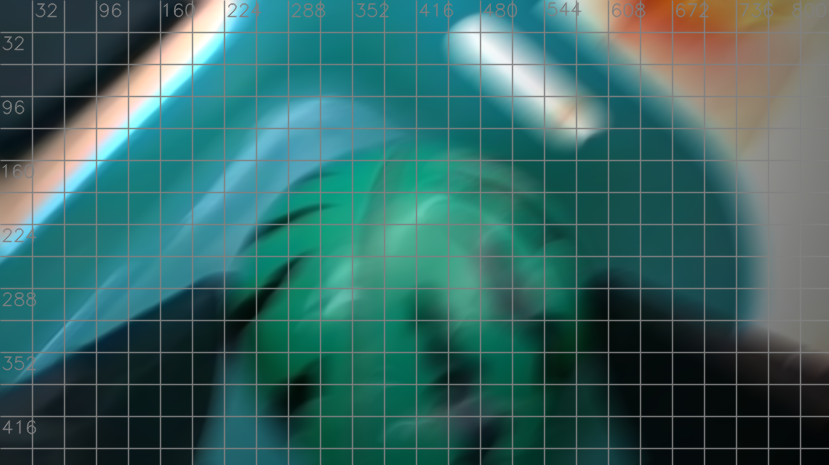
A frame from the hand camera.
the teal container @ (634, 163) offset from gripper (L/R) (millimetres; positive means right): 46
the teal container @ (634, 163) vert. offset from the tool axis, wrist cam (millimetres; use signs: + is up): 19
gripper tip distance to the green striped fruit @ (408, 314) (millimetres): 19
